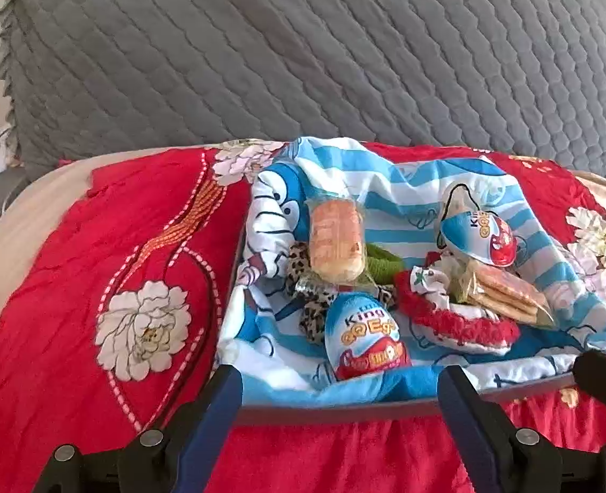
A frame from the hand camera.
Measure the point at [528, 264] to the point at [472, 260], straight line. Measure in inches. 3.5
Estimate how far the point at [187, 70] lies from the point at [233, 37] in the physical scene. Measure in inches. 3.6
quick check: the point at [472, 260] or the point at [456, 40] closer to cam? point at [472, 260]
